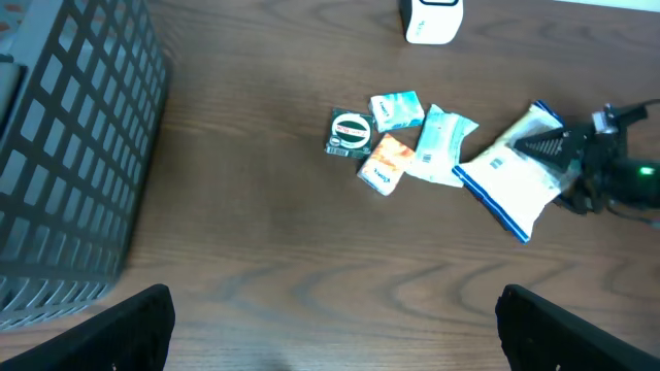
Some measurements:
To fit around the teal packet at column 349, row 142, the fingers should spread 6 cm.
